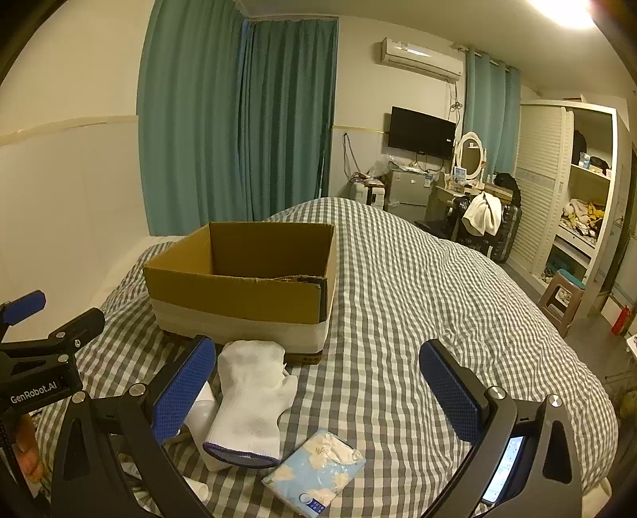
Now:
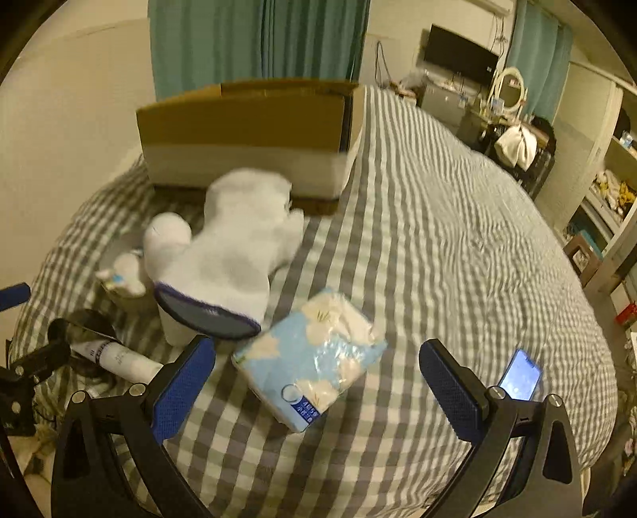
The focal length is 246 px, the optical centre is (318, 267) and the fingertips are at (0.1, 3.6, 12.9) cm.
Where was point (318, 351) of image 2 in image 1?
[319, 472]
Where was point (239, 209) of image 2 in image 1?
[249, 378]
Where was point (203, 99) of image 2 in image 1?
[204, 275]
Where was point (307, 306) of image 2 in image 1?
[308, 444]
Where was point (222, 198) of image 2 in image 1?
[235, 369]
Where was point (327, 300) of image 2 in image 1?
[321, 439]
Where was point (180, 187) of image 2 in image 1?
[188, 337]
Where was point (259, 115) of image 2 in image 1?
[253, 296]
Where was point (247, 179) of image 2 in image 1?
[251, 351]
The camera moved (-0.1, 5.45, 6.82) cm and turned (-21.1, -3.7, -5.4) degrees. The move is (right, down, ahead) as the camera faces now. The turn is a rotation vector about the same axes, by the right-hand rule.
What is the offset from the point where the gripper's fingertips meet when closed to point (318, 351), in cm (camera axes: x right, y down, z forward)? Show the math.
Same point in image 1: (319, 472)
Lens distortion: too large to triangulate
Depth ~ 12.4 cm
Right of the camera ~ 0.0 cm
Down from the camera ~ 4.4 cm
Offset = (right, down, depth) - fingertips = (0.0, 4.4, 12.4) - (0.1, 3.6, 12.9) = (-0.1, 0.8, -0.5) cm
Between the fingers? yes
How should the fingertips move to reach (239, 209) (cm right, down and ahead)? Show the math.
Same point in image 1: (249, 378)
Lens distortion: too large to triangulate
Depth ~ 15.0 cm
Right of the camera ~ -5.1 cm
Down from the camera ~ -3.7 cm
Offset = (right, down, depth) - fingertips = (-5.1, -3.7, 15.0) - (0.1, 3.6, 12.9) = (-5.2, -7.3, 2.1) cm
Between the fingers? no
